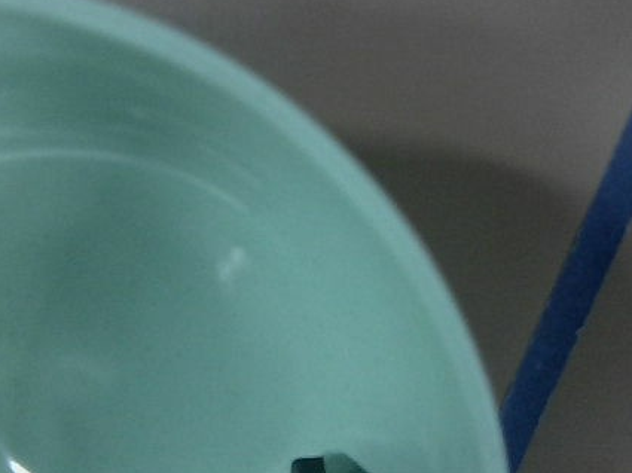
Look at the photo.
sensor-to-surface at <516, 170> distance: 15.6 cm
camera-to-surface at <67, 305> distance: 16.8 cm
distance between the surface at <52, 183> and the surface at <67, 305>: 3.0 cm
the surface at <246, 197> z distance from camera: 15.8 cm
